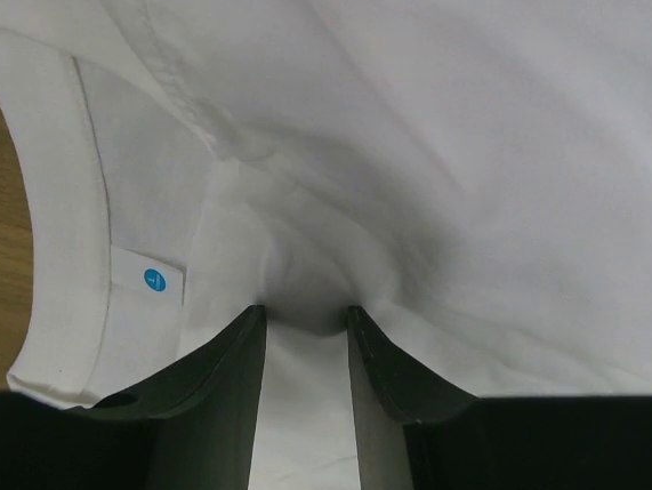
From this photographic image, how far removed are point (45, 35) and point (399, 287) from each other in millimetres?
127

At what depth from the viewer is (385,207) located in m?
0.134

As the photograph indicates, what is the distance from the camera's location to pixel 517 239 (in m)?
0.135

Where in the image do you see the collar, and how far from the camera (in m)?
(64,210), 0.148 m

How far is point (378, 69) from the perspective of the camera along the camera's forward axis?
120 millimetres

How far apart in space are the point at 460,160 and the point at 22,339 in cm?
17.8

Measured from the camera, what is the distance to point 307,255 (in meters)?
0.143

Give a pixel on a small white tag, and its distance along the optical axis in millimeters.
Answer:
(159, 281), 156 millimeters

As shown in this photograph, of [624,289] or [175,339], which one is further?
[175,339]

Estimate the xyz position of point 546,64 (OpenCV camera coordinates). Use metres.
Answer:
(0.056, -0.046, 0.115)

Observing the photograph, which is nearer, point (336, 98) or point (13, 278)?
point (336, 98)

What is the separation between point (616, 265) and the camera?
0.439 ft

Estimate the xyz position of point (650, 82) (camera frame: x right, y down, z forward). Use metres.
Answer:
(0.082, -0.041, 0.114)

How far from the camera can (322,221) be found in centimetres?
13.9

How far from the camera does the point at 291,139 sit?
0.422 feet

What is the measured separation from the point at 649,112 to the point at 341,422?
14.0 centimetres

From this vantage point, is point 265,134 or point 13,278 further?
point 13,278

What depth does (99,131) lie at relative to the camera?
5.32 inches

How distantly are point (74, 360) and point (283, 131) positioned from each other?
128 millimetres
